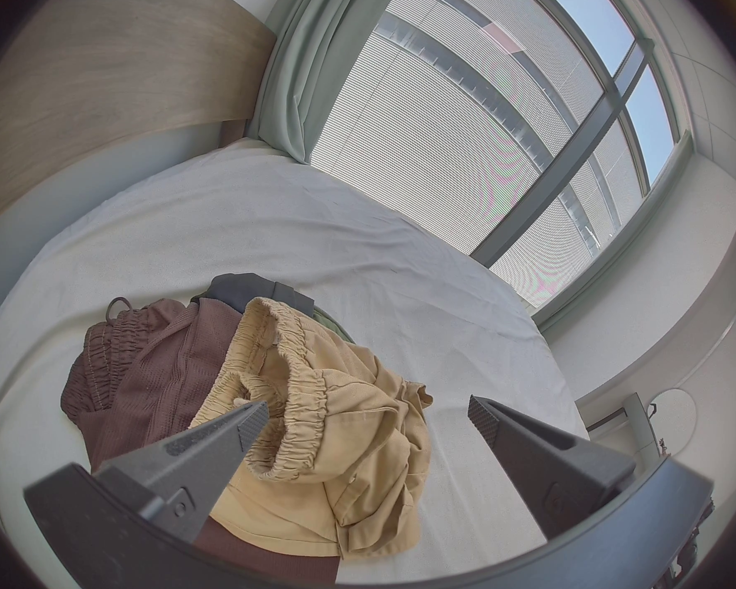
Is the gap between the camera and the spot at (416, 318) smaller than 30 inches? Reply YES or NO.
YES
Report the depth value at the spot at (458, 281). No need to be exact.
about 34 inches
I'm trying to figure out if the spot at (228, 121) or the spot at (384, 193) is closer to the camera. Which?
the spot at (228, 121)
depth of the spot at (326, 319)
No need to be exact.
about 13 inches
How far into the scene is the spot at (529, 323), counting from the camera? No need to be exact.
about 44 inches
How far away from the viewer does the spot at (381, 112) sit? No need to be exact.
about 32 inches
